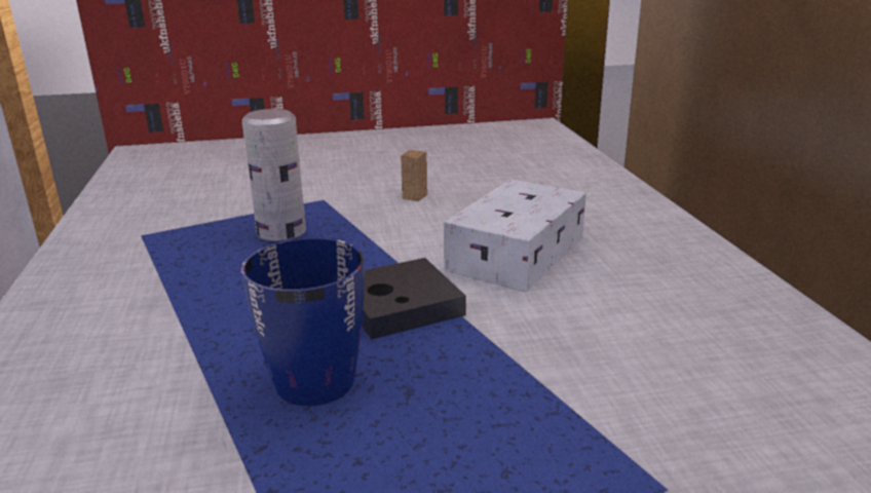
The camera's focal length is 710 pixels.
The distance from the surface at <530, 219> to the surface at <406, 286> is 0.141 m.
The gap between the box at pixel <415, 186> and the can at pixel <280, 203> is 0.139 m.
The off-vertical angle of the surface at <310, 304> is 2 deg.
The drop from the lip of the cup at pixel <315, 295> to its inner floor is 0.093 m.
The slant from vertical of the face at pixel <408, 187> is 0 deg.
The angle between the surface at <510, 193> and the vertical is 90 deg.
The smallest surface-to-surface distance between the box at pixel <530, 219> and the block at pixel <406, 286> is 0.021 m.
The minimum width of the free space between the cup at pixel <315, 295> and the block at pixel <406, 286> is 0.035 m.
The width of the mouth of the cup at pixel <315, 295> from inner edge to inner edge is 0.079 m.
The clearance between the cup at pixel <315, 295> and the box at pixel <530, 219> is 0.168 m.
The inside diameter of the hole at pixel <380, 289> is 0.024 m.
